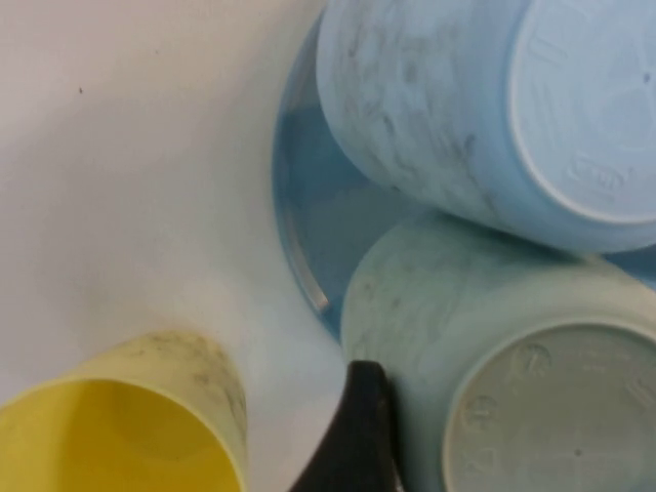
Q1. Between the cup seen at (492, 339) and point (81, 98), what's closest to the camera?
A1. the cup seen at (492, 339)

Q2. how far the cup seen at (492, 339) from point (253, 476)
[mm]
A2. 194 mm

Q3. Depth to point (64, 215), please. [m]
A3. 0.252 m

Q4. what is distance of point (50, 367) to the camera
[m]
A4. 0.258 m

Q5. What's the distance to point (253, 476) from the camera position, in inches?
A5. 10.4 in

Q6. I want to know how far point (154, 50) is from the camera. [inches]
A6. 9.7 in

